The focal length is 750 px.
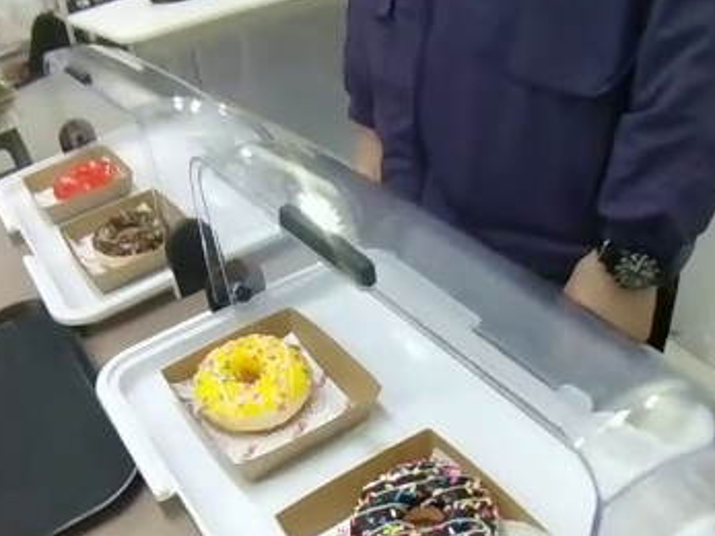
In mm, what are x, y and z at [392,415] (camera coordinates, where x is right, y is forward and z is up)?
(26, 548, -108)

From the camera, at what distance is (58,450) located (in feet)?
1.904

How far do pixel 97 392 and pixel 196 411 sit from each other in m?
0.097

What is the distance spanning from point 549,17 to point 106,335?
505mm

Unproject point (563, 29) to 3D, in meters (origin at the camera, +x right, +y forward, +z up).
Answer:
(0.165, 0.574, 0.195)

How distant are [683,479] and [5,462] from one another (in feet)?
1.723

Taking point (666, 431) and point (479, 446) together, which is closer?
point (666, 431)

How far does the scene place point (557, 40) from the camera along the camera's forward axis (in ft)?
1.912

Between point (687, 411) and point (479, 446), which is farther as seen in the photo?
point (479, 446)

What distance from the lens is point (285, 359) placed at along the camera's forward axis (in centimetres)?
55.9

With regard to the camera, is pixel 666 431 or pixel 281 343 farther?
pixel 281 343

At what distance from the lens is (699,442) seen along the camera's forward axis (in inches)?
12.48

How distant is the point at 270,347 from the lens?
0.576m

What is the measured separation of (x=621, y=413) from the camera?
0.306 meters

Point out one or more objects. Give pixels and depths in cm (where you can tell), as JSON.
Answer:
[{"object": "raised clear lid", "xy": [516, 324]}, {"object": "yellow-glazed donut", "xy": [252, 382], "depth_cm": 57.8}]

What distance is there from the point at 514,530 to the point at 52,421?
40.8 centimetres

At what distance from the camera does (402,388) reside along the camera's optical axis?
57.0 centimetres

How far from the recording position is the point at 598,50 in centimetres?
56.3
